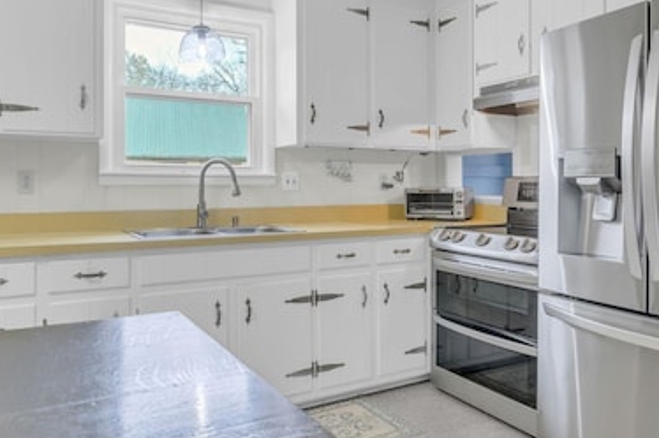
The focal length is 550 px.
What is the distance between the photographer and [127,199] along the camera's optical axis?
2.93 metres

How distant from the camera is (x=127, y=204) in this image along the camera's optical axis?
2.93 metres

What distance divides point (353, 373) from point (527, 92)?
1.75 m

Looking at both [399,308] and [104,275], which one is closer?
[104,275]

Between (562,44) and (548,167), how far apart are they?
0.50 metres

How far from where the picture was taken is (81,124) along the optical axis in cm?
250

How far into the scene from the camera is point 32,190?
8.74 ft

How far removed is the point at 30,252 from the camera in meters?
2.15

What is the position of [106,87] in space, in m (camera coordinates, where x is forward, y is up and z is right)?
(2.90, 0.73, -1.23)

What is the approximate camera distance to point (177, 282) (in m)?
2.49

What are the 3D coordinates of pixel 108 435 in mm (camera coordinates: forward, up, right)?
(698, -273, -282)

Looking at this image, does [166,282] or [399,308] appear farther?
[399,308]

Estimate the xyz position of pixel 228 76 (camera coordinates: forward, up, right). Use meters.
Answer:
(3.30, 0.88, -0.63)

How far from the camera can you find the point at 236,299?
2.65 m

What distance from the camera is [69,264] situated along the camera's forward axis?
226cm

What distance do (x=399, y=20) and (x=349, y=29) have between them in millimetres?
386

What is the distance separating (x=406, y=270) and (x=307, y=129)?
98 centimetres

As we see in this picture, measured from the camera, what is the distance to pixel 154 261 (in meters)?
2.43

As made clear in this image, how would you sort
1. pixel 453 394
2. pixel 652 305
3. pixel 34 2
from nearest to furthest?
pixel 652 305 < pixel 34 2 < pixel 453 394

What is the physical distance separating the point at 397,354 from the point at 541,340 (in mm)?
896

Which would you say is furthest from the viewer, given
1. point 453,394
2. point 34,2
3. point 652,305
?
point 453,394

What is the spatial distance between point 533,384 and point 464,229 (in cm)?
84

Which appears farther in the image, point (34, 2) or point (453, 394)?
point (453, 394)
